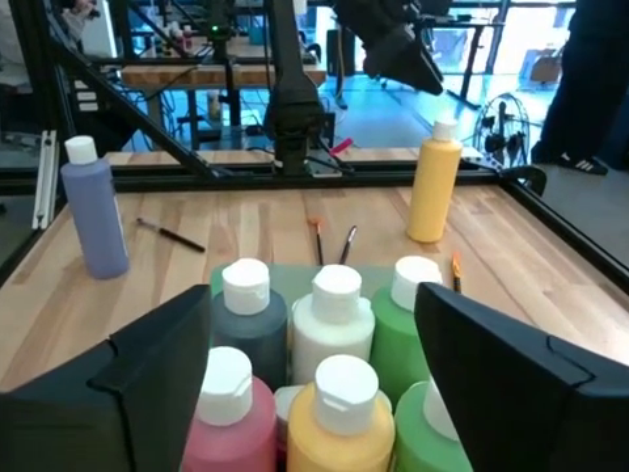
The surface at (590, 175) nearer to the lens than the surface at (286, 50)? No.
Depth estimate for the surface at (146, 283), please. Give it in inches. 19.2 inches.
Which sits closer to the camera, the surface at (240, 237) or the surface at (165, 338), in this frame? The surface at (165, 338).
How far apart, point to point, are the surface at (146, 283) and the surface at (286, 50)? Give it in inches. 16.2 inches.
